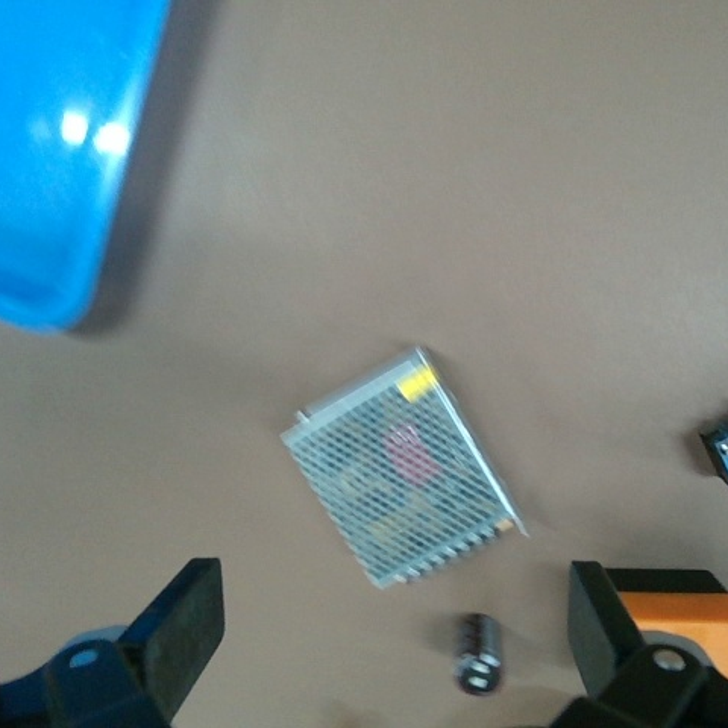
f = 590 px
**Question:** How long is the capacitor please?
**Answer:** 5.1 centimetres or so.

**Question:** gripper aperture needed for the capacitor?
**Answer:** I'd put it at 2.8 centimetres.

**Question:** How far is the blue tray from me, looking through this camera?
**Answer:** About 37.2 centimetres.

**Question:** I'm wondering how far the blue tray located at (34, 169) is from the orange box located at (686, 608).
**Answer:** I get 48.2 centimetres.

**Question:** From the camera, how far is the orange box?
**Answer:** The camera is 33.5 centimetres from the orange box.

